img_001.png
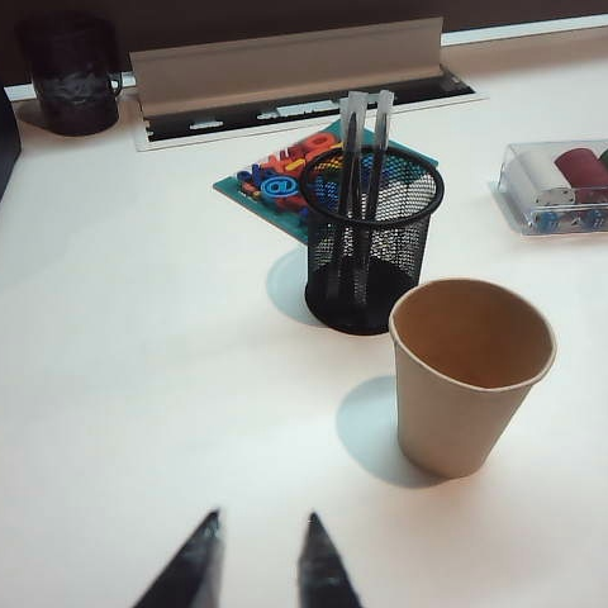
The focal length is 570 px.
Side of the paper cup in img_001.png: right.
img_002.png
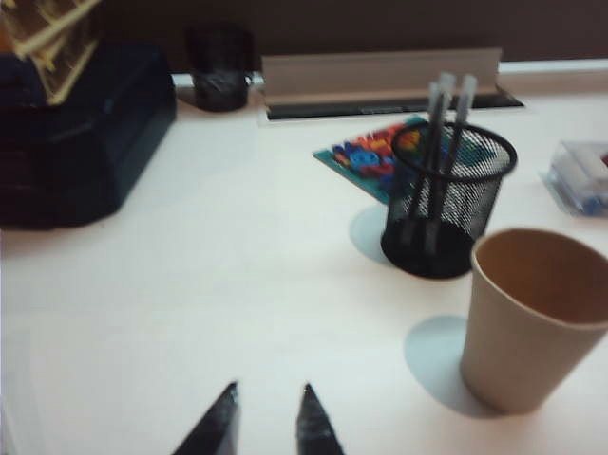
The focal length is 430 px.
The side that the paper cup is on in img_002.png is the right.
